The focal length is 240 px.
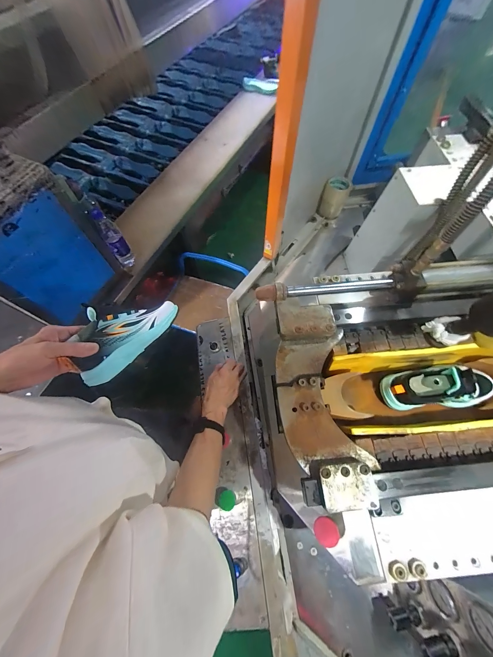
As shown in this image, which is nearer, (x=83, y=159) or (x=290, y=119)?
(x=290, y=119)

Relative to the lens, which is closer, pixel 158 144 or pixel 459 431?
pixel 459 431

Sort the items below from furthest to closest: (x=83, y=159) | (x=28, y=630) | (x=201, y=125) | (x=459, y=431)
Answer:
(x=201, y=125) > (x=83, y=159) > (x=459, y=431) > (x=28, y=630)

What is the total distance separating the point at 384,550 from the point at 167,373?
1.292 metres

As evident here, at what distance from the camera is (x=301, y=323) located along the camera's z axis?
1.572 ft

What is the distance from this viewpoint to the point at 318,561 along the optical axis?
0.558 meters

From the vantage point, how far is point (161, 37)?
871mm

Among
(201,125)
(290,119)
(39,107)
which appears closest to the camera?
(290,119)

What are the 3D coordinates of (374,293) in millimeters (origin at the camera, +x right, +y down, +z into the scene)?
(296, -82, 560)

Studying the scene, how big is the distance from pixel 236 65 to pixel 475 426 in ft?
8.016

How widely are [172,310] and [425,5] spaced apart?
38.22 inches

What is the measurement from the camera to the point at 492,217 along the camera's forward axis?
55.0 centimetres

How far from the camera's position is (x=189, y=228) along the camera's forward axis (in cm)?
150.5

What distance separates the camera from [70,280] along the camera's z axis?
74.2 cm

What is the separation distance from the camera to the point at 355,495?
36.1 centimetres

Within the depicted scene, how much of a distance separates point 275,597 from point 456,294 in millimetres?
726

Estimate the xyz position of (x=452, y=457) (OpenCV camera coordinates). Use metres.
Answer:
(0.361, 0.226, 0.424)

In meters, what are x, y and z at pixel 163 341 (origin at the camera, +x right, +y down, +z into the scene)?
(-0.513, 0.080, 1.489)

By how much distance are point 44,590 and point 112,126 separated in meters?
2.027

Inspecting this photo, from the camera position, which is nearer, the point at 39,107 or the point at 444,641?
the point at 444,641

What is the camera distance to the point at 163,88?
157.4cm

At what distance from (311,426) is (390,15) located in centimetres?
104.0

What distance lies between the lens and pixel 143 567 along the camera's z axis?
216mm
